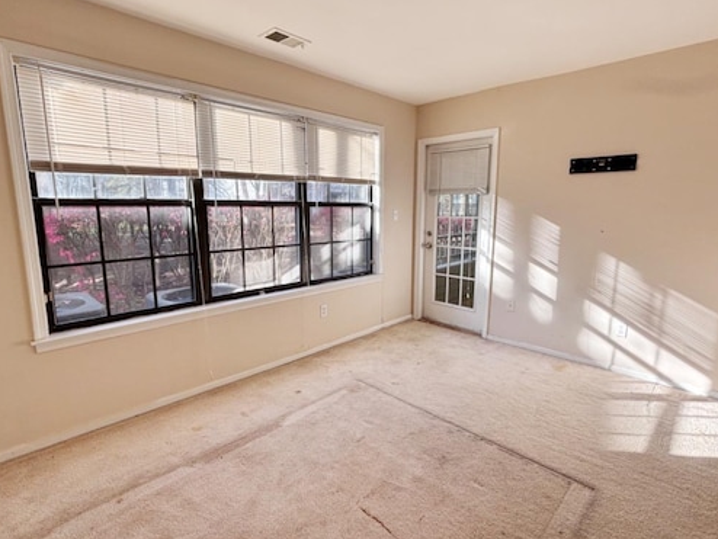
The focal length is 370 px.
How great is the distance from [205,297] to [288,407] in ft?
3.29

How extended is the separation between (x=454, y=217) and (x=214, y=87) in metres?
2.70

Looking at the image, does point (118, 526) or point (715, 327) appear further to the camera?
point (715, 327)

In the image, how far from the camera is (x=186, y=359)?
8.84 ft

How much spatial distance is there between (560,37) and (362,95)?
1.74m

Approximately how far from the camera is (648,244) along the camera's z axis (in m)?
2.95

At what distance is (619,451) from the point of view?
7.08 feet

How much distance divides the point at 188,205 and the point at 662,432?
11.2ft

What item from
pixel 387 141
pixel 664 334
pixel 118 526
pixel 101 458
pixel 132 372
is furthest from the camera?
pixel 387 141

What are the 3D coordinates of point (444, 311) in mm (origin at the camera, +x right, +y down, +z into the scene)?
(1001, 493, 4440)

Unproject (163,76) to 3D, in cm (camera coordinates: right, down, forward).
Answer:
(-125, -124, 238)

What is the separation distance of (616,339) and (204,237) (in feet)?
11.2

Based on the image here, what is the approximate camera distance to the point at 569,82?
3.19m

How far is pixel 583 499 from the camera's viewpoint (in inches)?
70.7

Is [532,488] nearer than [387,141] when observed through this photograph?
Yes

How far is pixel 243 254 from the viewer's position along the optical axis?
297cm

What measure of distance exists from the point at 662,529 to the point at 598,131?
2.77m

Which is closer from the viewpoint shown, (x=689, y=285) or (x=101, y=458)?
(x=101, y=458)

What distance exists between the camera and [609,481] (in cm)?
192

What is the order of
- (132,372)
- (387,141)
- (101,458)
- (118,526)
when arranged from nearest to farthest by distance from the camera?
(118,526) < (101,458) < (132,372) < (387,141)

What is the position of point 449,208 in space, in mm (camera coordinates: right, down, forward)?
(1017, -689, 4209)

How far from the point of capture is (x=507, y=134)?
11.8ft

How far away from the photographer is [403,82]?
11.4 feet
